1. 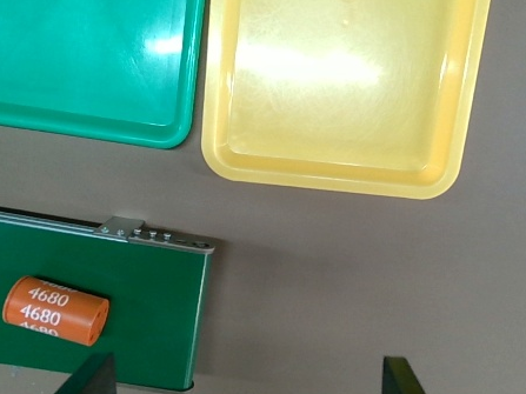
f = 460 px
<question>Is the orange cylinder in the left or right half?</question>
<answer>left</answer>
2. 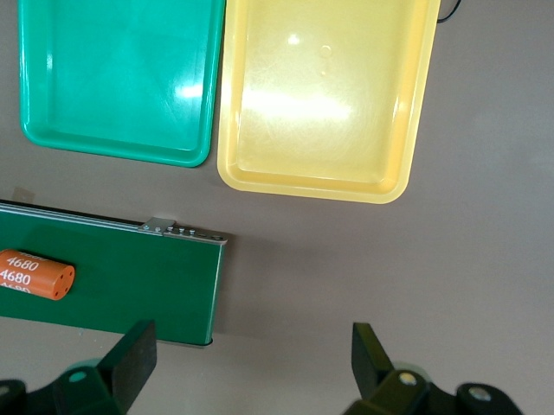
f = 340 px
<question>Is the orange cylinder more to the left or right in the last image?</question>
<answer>left</answer>
